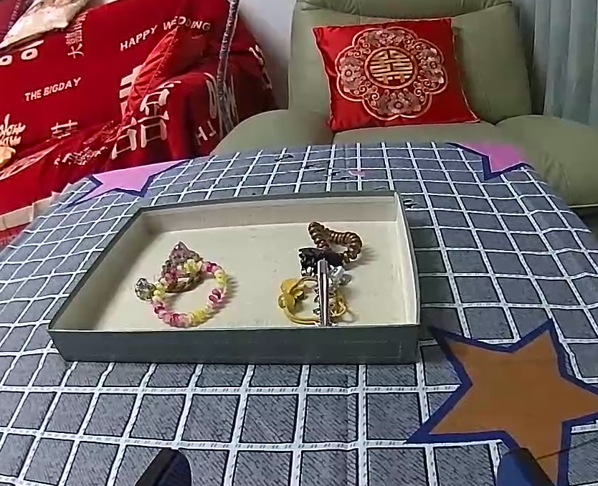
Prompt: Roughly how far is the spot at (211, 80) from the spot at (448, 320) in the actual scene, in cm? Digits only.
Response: 112

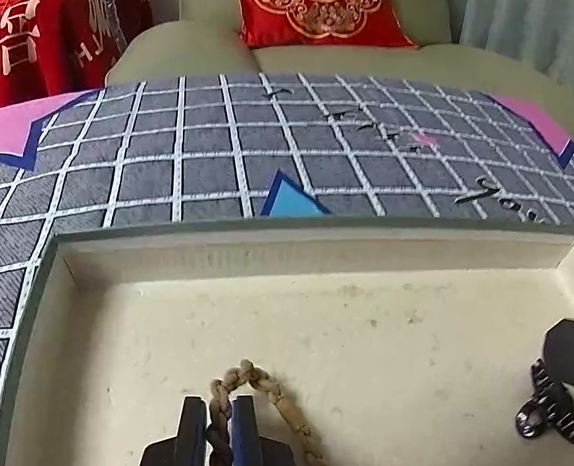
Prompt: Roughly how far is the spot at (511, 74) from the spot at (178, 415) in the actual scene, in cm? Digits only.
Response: 98

